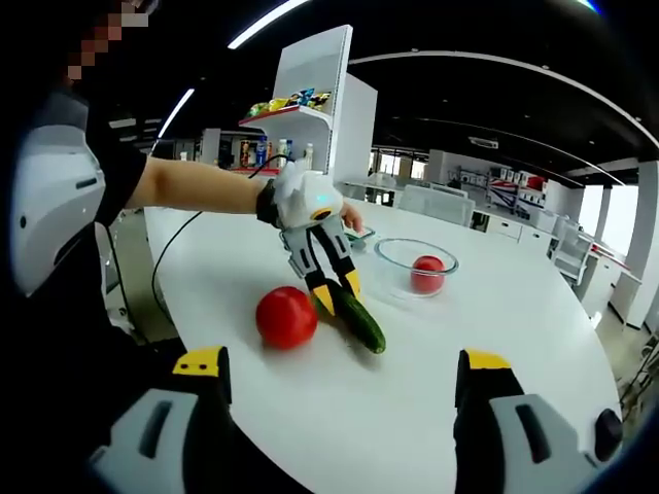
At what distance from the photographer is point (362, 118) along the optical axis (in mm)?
3179

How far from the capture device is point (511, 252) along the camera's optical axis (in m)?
0.704

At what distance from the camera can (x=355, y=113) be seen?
9.877 feet

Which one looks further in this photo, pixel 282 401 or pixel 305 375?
pixel 305 375

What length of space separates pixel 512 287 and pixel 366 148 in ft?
11.764

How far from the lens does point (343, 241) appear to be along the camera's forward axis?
32.3 centimetres

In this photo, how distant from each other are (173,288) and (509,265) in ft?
2.983

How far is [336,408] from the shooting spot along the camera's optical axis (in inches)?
6.77

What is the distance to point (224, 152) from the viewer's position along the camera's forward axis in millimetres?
5989

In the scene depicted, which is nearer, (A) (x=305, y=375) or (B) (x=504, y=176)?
(A) (x=305, y=375)

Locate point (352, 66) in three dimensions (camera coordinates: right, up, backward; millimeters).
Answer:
(150, 3034, -2699)

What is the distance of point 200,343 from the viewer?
0.707 ft

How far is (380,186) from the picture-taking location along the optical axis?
271.9cm

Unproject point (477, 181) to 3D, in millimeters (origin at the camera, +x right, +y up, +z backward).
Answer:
(4334, 2137, -5868)

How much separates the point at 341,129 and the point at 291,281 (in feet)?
10.116

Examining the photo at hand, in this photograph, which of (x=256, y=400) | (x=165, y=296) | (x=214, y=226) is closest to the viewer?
(x=256, y=400)

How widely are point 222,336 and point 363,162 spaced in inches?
147.26

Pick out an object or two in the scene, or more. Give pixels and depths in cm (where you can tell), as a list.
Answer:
- glass bowl (396, 269)
- loose tomato (286, 317): 22.3 cm
- white shelf (308, 114): 107.2 cm
- cucumber (360, 320): 26.7 cm
